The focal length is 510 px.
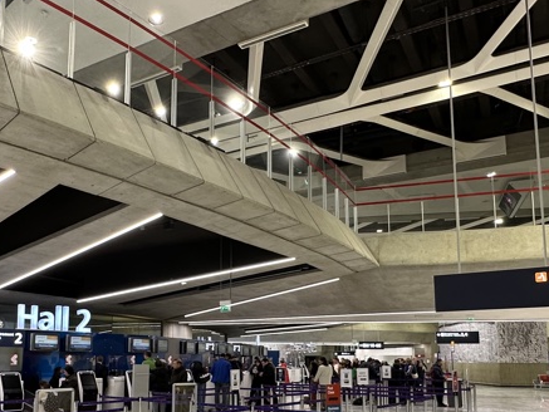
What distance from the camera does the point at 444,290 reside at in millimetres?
11035

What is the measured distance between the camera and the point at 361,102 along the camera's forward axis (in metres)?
13.3

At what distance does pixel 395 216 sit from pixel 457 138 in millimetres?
4882

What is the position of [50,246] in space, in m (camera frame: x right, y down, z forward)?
(-4.92, 0.96, 10.74)

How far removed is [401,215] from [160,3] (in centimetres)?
820

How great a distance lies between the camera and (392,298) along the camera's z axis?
15264 mm

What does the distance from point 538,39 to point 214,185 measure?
889 cm

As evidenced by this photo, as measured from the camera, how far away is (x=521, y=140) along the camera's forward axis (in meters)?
17.3

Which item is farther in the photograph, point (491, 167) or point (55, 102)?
point (491, 167)

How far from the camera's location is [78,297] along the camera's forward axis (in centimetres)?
1705

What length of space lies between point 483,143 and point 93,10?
521 inches

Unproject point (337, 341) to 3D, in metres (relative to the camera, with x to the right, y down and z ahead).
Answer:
(4.55, 10.40, 37.40)

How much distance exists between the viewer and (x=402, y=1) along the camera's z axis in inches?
467

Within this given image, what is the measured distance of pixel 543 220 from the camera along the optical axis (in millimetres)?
12194

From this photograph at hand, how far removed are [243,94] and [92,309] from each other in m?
13.0

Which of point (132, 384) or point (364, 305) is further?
point (364, 305)

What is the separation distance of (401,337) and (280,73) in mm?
29006

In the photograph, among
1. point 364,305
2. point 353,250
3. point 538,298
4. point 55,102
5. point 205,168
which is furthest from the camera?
point 364,305

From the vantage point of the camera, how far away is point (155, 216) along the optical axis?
32.2 ft

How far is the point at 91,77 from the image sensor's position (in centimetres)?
689

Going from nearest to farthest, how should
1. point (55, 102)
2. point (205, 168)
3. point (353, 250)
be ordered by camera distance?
point (55, 102) → point (205, 168) → point (353, 250)

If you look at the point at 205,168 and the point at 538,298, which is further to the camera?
the point at 538,298

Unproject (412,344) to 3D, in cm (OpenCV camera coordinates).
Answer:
(991, 1046, 3694)
